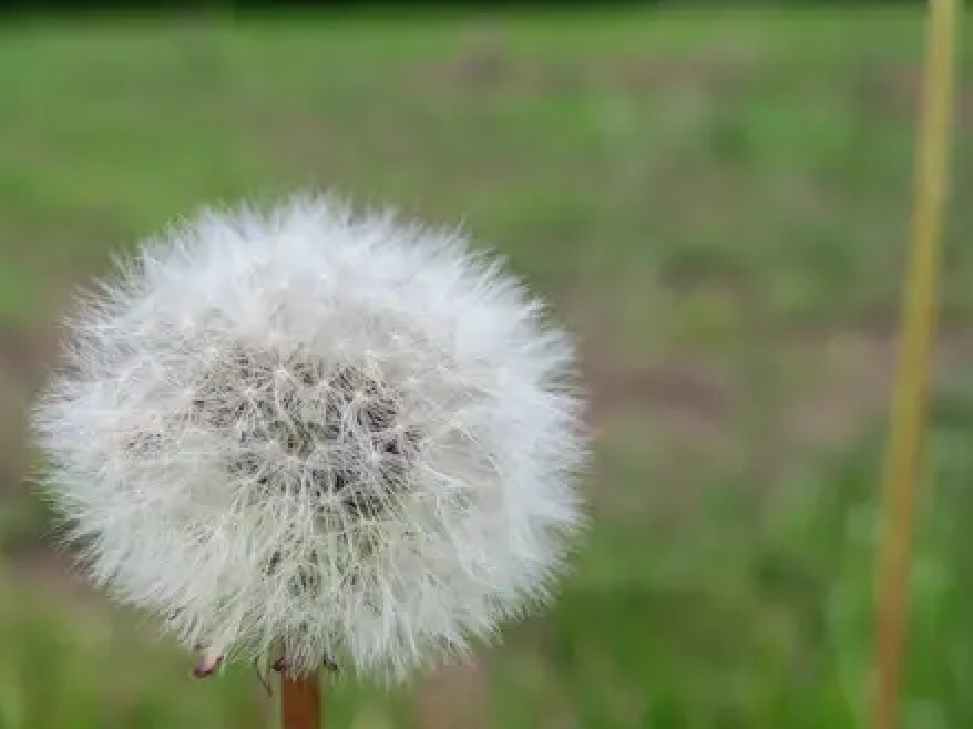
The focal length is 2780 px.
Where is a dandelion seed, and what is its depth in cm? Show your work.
Position in the image: (318, 437)
Edge pixels: (47, 393), (575, 486)
Size in the image = sqrt((575 - 47)^2 + (486 - 393)^2) = 536 px
Physical size: about 4.4 cm
Depth = focal length * physical size / size in the image = 2780 * 4.4 / 536 = 22.8 cm
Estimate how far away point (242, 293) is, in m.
0.23
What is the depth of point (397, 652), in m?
0.21
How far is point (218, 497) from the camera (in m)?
0.22
